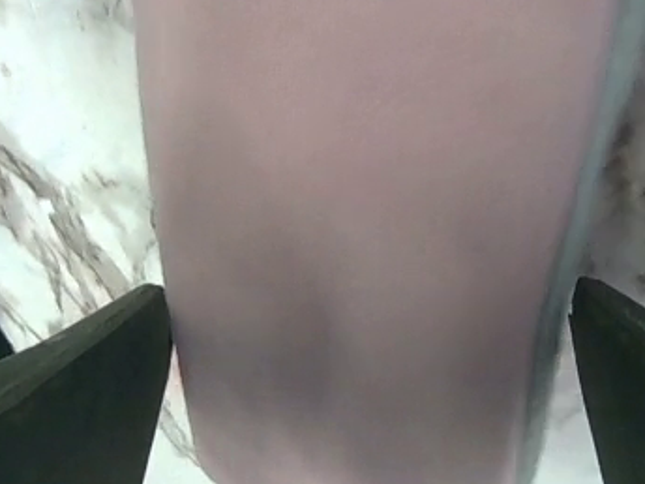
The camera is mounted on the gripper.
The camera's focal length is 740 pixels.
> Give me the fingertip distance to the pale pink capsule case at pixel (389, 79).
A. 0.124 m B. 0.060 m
B. 0.060 m
